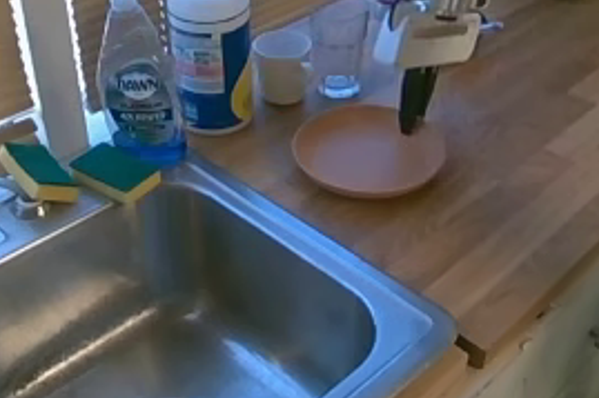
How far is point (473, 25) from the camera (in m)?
1.216
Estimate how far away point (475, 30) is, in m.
1.222
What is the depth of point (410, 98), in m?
1.179
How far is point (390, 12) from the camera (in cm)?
108.8
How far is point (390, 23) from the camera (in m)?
1.091
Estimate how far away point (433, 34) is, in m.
1.150
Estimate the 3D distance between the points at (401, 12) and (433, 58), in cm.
10.0
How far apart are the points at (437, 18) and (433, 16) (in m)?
0.009
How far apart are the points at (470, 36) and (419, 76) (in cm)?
11.2
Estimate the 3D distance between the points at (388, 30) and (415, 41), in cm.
4.2
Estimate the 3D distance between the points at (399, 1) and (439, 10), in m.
0.061
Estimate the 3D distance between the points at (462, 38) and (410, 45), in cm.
12.6
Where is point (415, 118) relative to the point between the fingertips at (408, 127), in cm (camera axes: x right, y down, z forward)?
0.6, -1.3, -1.8
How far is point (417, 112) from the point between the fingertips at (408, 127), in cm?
3.0
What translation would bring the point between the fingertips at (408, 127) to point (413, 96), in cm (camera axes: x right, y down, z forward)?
0.1, -4.3, -3.1
